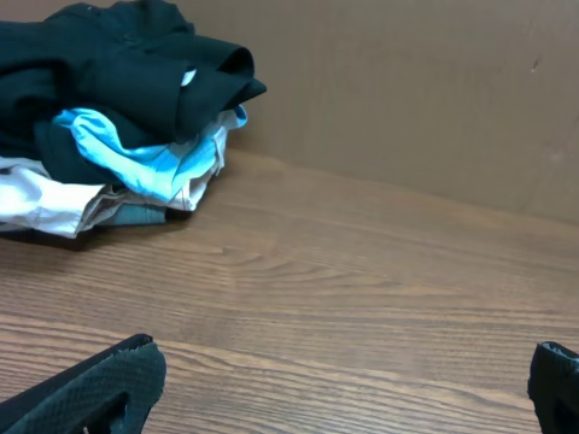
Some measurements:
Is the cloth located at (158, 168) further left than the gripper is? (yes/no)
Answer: Yes.
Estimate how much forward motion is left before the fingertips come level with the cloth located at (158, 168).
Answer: 26.0 centimeters.
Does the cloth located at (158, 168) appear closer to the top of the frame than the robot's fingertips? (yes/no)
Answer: Yes.
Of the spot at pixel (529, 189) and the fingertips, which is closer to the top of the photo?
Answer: The spot at pixel (529, 189).
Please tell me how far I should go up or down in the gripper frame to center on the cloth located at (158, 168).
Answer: 4.1 centimeters down.
